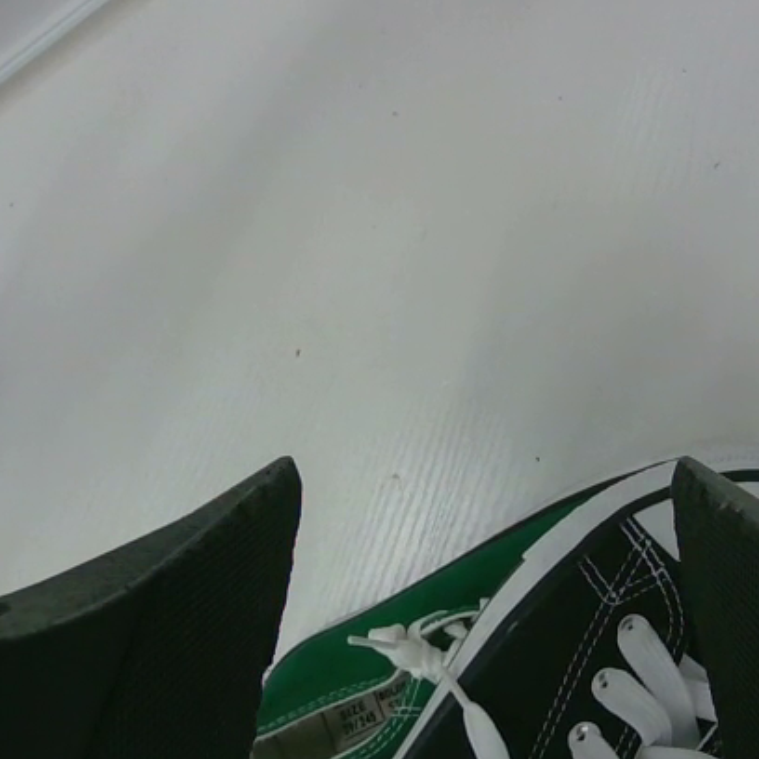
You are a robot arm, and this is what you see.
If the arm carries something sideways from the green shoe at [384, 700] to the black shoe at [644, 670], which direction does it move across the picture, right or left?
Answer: right
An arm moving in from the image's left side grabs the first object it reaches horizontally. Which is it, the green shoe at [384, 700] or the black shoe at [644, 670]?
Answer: the green shoe
